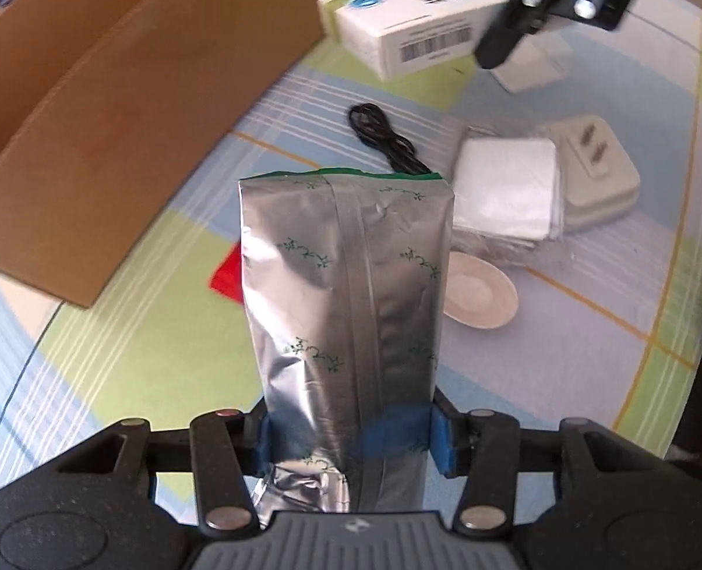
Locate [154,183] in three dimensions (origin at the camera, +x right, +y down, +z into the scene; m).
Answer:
(-0.123, -0.063, 0.246)

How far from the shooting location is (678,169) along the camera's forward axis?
0.743 feet

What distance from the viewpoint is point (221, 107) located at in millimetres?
255

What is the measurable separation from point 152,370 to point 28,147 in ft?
0.475

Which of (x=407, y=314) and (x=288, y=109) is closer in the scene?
(x=407, y=314)

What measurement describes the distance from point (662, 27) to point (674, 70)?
0.209ft

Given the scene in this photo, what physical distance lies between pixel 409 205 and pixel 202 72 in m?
0.191

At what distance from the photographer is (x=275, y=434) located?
0.372ft

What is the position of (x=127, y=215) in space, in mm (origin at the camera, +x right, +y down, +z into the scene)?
(-138, -43, 240)

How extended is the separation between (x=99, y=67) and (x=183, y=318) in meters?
0.149

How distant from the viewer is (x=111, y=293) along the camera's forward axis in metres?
0.255

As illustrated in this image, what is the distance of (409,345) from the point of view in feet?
0.353

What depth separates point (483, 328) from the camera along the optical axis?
0.681ft

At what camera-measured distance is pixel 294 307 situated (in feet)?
0.334

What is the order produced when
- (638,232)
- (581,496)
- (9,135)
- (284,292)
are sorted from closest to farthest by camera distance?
(581,496), (284,292), (638,232), (9,135)

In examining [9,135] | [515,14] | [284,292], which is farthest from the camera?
[9,135]

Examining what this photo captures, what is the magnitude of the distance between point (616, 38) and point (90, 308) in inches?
17.77

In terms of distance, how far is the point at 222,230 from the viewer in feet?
0.840

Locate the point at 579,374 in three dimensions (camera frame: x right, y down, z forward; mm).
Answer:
(118, 46, 198)

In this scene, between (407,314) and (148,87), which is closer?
(407,314)

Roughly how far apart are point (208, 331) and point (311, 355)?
15.2cm

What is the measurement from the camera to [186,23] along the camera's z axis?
189mm
